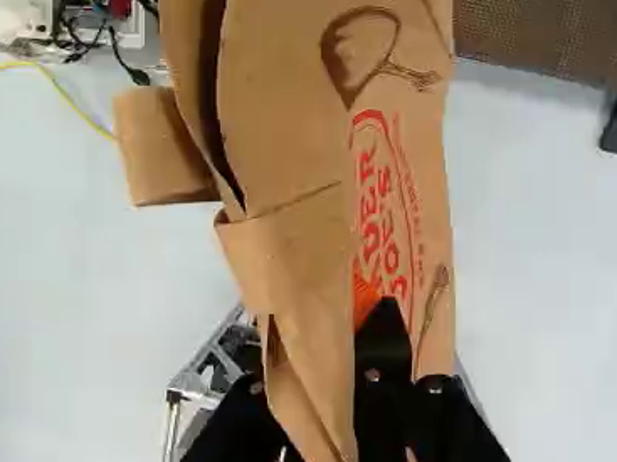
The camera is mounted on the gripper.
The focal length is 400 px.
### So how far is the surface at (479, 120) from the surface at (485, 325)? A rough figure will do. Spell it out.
Sixty centimetres.

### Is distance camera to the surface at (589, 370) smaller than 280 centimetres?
Yes.

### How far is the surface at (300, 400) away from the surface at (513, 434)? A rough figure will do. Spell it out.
One hundred forty centimetres.

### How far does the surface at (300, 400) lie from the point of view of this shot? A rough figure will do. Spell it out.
Twelve centimetres.

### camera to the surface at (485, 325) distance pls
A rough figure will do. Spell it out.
One hundred sixteen centimetres.

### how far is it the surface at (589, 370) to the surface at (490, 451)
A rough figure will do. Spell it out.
One hundred thirty-seven centimetres.

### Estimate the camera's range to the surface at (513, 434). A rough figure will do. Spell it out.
One hundred twenty-two centimetres.

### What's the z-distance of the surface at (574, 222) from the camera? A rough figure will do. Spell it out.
One hundred seven centimetres.

